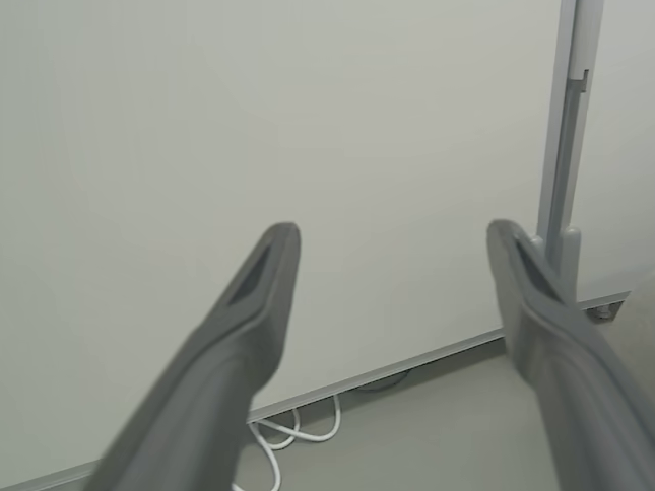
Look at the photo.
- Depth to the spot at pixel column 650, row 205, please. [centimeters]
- about 81.6 cm
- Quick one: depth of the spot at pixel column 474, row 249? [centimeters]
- about 73.2 cm
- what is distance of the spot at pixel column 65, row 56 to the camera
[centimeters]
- about 48.5 cm
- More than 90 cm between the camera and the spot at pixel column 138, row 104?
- no
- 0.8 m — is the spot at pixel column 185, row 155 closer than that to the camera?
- yes
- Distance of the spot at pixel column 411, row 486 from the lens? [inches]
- about 27.0 in
